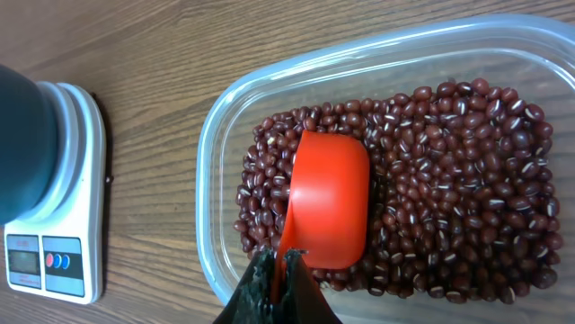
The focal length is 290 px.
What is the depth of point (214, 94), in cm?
24.4
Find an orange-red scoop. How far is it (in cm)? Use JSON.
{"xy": [326, 217], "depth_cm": 11.3}
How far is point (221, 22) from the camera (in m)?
0.25
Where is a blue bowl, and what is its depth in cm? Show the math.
Location: (29, 130)
Opposite edges: (28, 80), (28, 210)
Apparent size = 210 - 80 = 130 px
Real size ≈ 11.5 cm
Depth = focal length × real size / apparent size = 290 × 11.5 / 130 = 25.7 cm
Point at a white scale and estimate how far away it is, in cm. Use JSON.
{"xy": [52, 238], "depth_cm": 28.7}
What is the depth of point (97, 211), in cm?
27.5
